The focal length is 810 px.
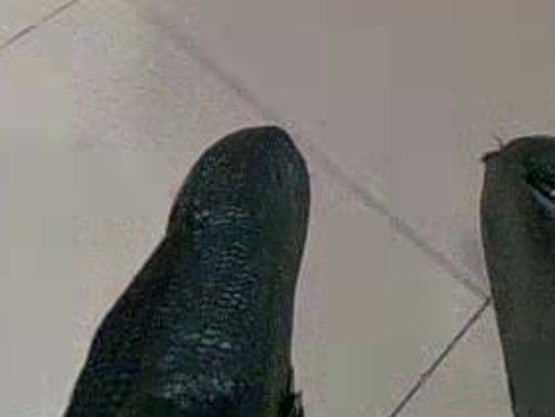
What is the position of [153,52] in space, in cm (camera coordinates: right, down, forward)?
(-13.4, -17.0, 87.9)

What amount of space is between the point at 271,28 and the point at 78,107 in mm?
229

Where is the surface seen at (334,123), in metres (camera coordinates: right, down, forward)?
(0.062, -0.091, 0.853)

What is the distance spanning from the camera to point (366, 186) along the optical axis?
82.5cm

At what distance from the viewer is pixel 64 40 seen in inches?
34.62

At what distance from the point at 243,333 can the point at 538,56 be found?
90.9 centimetres

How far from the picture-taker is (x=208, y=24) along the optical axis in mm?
898

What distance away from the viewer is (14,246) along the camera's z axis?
2.540 ft

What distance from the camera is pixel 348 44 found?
2.942ft

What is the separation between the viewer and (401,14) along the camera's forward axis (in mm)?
917

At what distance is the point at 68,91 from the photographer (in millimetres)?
852

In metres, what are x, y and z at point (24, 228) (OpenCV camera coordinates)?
(-0.236, 0.017, 0.783)

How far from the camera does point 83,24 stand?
0.888 metres

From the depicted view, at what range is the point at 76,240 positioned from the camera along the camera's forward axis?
2.565 ft

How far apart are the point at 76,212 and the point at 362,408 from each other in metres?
0.324
